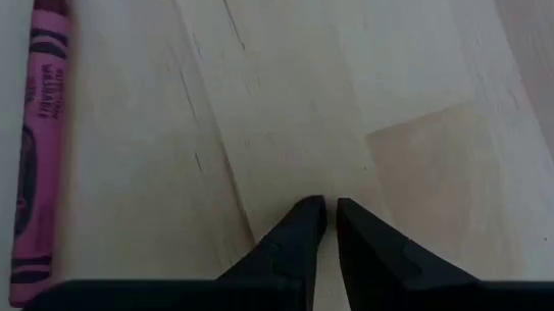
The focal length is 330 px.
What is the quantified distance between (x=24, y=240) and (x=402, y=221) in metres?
0.108

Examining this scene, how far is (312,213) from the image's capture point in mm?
89

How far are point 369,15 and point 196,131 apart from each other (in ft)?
0.219

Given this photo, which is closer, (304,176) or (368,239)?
(368,239)

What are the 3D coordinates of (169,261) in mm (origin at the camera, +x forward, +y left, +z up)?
(99, 31, -31)

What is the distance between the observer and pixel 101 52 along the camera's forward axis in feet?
0.320

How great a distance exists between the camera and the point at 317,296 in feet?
0.340

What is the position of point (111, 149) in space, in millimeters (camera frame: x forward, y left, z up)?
(98, 47, 2)

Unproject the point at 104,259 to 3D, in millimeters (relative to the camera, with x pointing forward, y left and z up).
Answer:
(97, 49, -29)

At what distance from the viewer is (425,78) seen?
4.27 inches

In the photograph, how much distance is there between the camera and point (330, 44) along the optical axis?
0.105 m

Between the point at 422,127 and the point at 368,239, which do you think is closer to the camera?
the point at 368,239

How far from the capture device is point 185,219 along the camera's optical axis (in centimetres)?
10.0

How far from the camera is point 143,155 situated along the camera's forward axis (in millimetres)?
99

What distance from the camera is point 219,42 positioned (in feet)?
0.332

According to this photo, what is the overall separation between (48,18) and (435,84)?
0.381 ft

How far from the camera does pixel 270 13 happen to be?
103 millimetres

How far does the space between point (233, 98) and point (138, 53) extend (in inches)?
1.18

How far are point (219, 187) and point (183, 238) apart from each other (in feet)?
0.060

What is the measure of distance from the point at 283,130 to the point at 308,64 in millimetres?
22

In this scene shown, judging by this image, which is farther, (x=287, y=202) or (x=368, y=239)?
(x=287, y=202)
